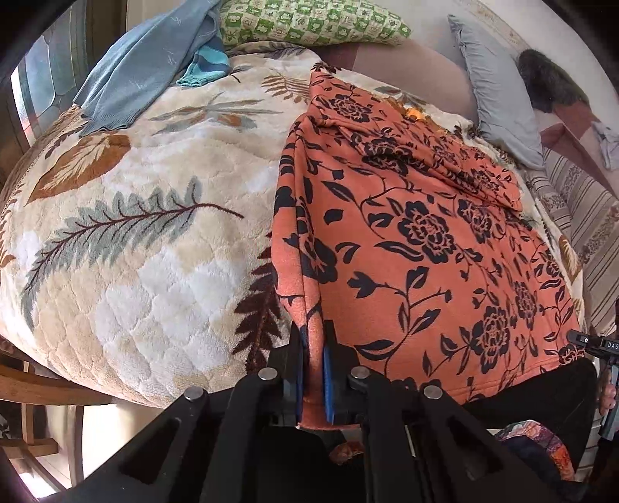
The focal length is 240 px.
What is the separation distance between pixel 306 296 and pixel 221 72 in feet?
1.511

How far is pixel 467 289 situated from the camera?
194 mm

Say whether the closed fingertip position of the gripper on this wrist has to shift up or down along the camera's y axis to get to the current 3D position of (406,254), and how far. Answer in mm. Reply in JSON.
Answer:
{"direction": "up", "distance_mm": 45}

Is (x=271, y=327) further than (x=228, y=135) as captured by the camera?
No

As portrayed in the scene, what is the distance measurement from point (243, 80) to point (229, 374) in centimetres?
44.5

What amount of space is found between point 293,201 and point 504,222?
0.328 meters

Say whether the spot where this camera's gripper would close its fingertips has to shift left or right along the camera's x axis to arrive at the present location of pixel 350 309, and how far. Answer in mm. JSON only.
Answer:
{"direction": "right", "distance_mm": 28}

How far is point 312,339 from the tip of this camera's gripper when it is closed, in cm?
2.5

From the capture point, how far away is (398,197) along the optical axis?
219mm

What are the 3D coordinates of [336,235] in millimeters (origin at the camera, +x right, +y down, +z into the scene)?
(21, -23, 178)

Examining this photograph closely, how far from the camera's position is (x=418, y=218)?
0.713 ft

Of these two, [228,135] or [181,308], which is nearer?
[181,308]

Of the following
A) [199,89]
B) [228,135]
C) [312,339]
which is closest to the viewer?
[312,339]

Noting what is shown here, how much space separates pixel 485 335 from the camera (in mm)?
181

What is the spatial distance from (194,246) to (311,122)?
0.636 feet

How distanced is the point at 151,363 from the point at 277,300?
0.098 meters

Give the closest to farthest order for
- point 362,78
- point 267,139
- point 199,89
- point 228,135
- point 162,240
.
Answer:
1. point 162,240
2. point 228,135
3. point 267,139
4. point 199,89
5. point 362,78

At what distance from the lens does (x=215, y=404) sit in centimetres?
6.6

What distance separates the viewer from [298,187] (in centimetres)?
16.0

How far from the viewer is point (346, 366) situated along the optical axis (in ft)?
0.280

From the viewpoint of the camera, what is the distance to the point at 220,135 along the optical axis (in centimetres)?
19.5

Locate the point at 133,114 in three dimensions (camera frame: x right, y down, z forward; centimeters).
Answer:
(-24.8, -21.5, 21.4)

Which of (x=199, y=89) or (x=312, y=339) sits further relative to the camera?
(x=199, y=89)

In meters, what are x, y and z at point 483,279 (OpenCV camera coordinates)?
(0.190, 0.014, 0.206)

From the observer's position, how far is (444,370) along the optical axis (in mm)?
162

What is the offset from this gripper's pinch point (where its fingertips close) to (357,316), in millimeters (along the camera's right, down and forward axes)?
(33, -1, 25)

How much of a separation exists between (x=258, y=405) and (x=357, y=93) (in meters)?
0.447
